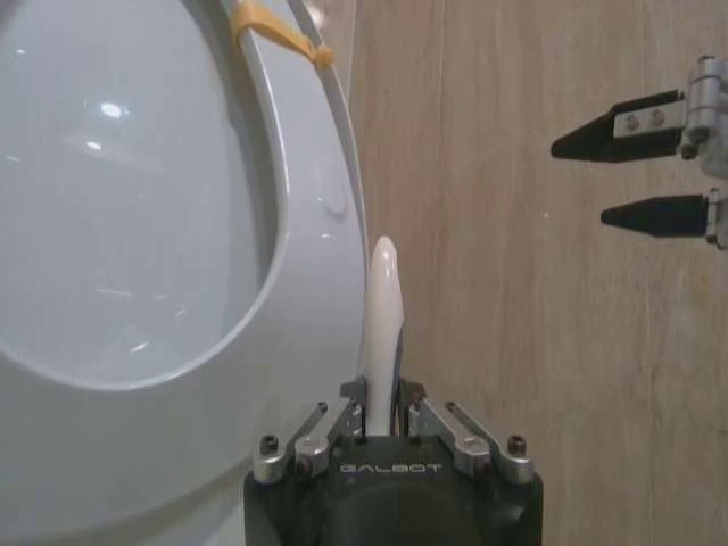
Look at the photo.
For pixel (48, 175) and the toilet brush located at (382, 330), how much farther from the camera is the first (centimeters)? No need to be exact. Digits only.
=> 4
Who is nearer to the camera, pixel (637, 280) or pixel (424, 80)?
=> pixel (637, 280)
Please give distance of pixel (658, 323) from the toilet brush located at (382, 330). (Unit: centimeters) No need to be exact. Digits only.
=> 41
In this picture, how far from the camera is pixel (414, 456) (centimeters)? No need to be exact. Digits only.
=> 12
Depth-wise, which is further back, pixel (621, 462) or pixel (317, 173)?
=> pixel (621, 462)
How far apart are pixel (637, 280) and pixel (317, 173) in real space, point to point (centimeters)? No need to be exact. Digits only.
=> 41
